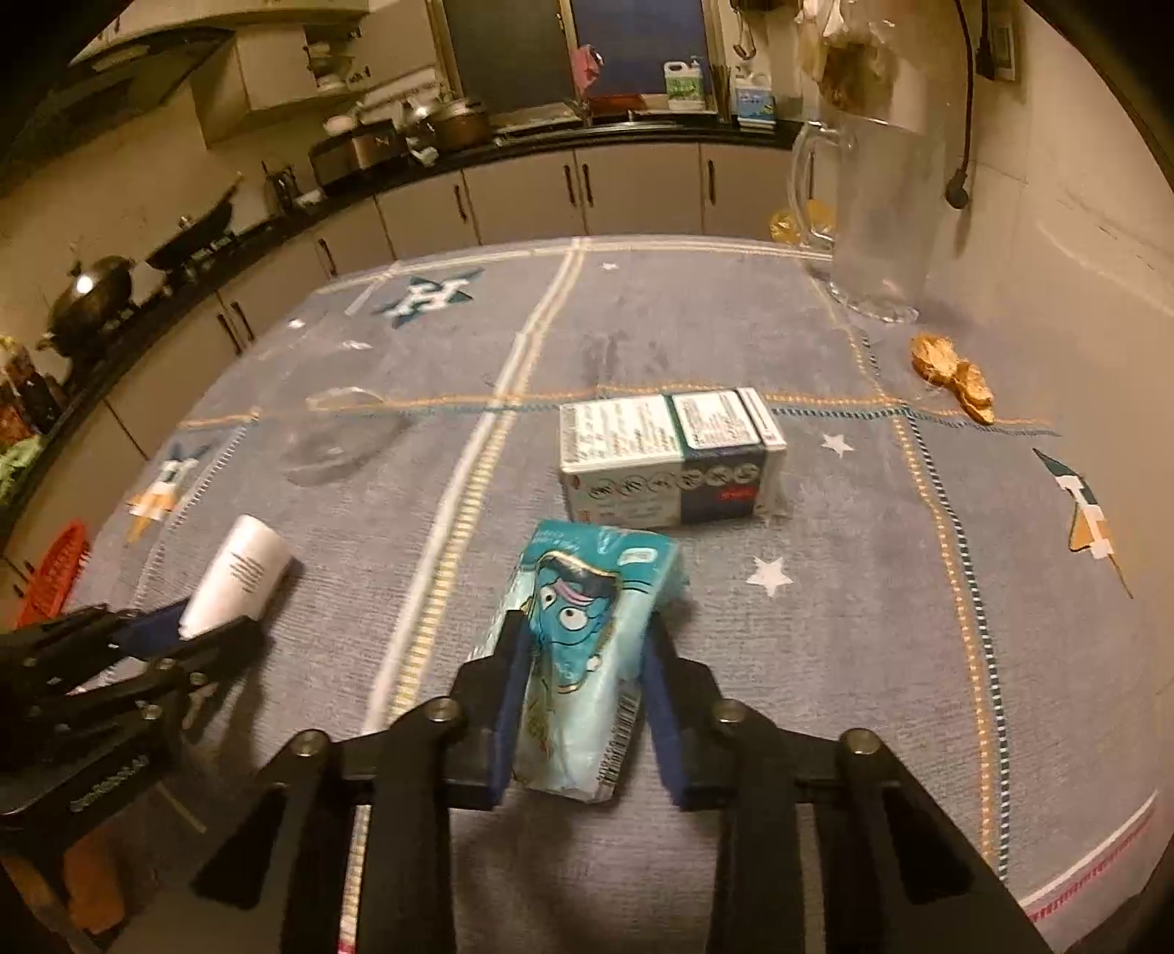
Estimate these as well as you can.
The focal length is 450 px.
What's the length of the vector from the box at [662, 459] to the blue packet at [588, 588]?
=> That's roughly 0.048 m.
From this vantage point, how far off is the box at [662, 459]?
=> Looks like 0.140 m.
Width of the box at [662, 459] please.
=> About 0.047 m, judging by the image.
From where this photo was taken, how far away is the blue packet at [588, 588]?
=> Around 0.120 m.
